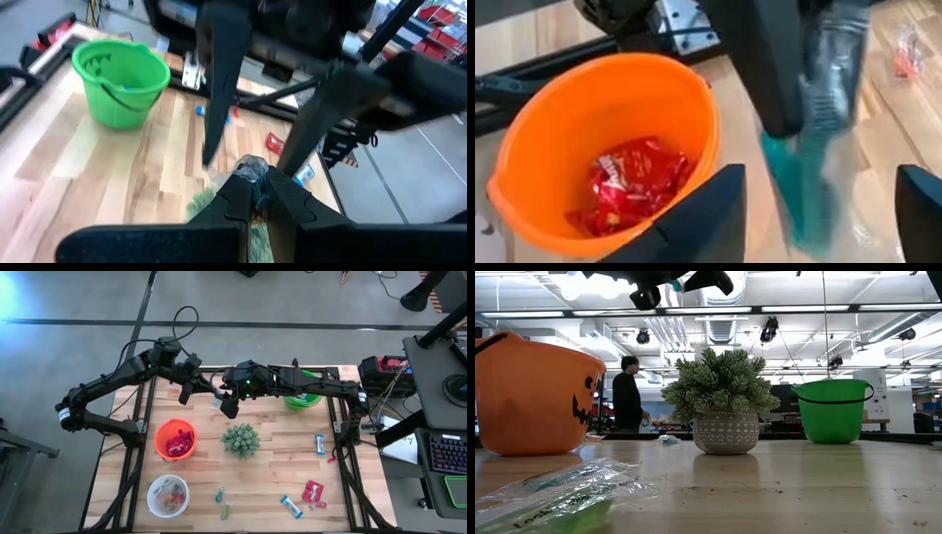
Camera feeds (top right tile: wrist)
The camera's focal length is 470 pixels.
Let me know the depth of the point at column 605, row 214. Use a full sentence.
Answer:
The z-distance from the camera to the point at column 605, row 214 is 38.4 centimeters.
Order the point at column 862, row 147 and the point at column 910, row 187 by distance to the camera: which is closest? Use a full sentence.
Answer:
Of the point at column 862, row 147 and the point at column 910, row 187, the lower depth value goes to the point at column 910, row 187.
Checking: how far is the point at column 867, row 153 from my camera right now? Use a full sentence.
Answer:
The camera sees the point at column 867, row 153 at a depth of 44.7 centimeters.
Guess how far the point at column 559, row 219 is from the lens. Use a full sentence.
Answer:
From where the picture was taken, the point at column 559, row 219 is about 40.5 centimeters away.
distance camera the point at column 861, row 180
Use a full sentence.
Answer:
The photo places the point at column 861, row 180 at a depth of 43.4 centimeters.
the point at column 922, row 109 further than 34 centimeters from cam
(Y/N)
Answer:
Y
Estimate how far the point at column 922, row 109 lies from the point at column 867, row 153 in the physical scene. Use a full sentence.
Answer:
The real-world distance between the point at column 867, row 153 and the point at column 922, row 109 is approximately 7.8 centimeters.
